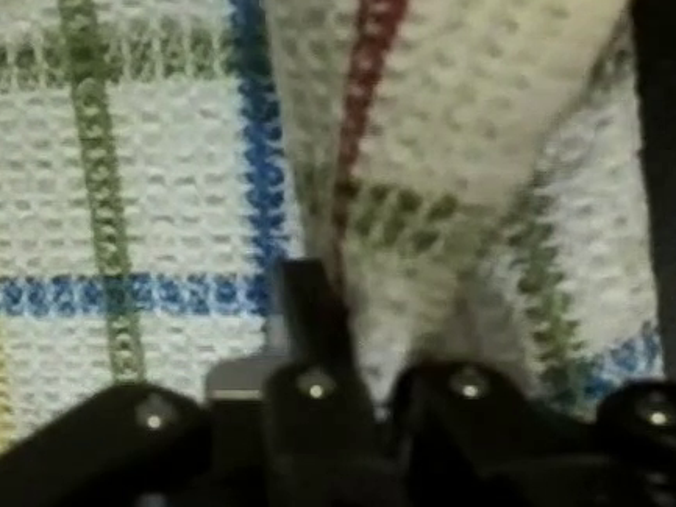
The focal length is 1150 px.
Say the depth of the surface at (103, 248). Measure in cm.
about 20.0 cm
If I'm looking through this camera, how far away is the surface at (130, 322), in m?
about 0.203 m
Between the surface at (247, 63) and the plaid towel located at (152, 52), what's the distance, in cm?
about 1.7 cm
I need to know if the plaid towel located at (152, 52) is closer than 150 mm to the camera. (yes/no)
no
